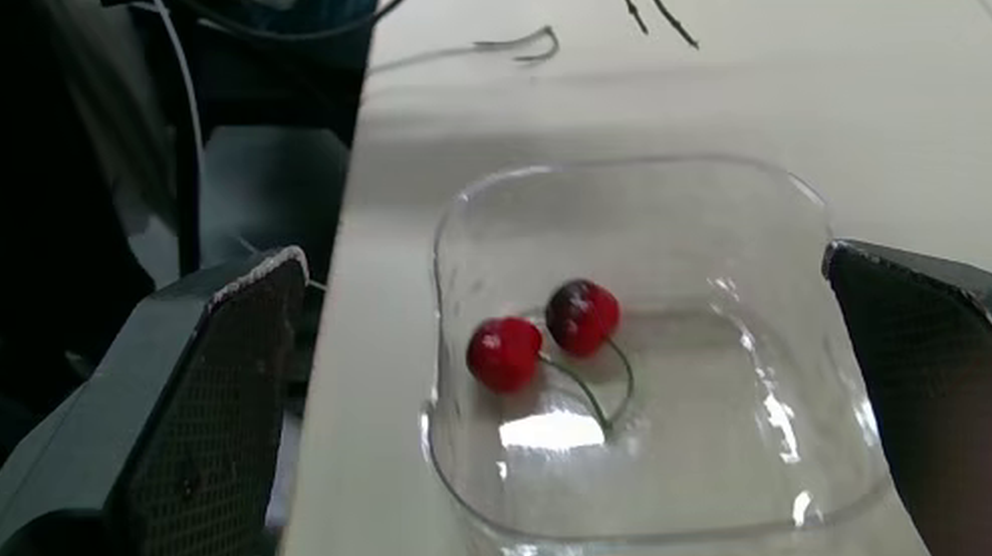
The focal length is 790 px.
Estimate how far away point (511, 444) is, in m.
0.319
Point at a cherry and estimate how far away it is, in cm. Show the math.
Position in the image: (505, 346)
Edge pixels: (497, 393), (510, 317)
Apparent size = √((510 − 497)² + (393 − 317)²) = 77 px
Real size ≈ 3.1 cm
Depth = focal length × real size / apparent size = 790 × 3.1 / 77 = 31.8 cm
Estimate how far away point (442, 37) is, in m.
0.526
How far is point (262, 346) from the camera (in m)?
0.086
